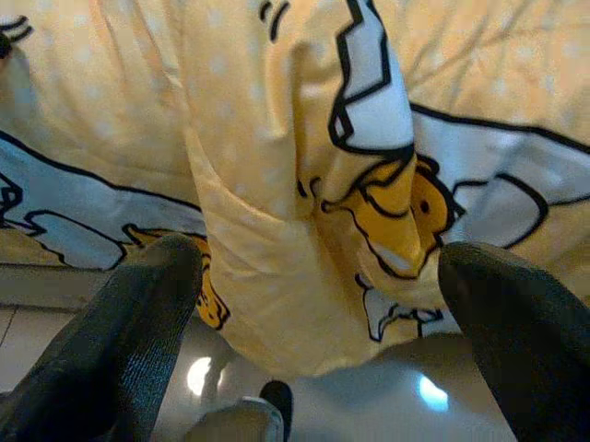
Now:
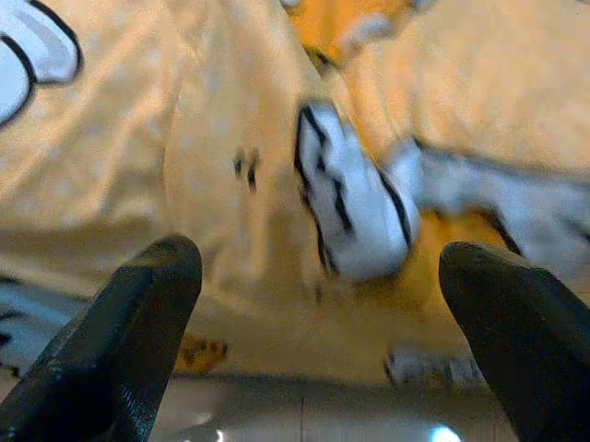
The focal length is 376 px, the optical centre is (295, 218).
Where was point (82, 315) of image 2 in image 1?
on the gripper
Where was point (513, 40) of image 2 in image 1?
out of view
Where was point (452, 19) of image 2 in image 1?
out of view
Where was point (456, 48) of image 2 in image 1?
out of view
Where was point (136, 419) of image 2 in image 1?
on the gripper
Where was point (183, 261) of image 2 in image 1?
on the gripper
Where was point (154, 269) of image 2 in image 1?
on the gripper
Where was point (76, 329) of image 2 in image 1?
on the gripper
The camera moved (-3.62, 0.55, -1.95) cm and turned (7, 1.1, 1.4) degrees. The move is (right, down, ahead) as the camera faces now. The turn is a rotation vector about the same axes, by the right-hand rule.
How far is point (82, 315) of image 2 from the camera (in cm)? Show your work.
Match in image 1: it moves with the camera, so can't triangulate
Depth ≈ 6.4 cm
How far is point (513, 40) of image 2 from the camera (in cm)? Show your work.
Match in image 1: out of view, so can't triangulate
Depth ≈ 28.1 cm
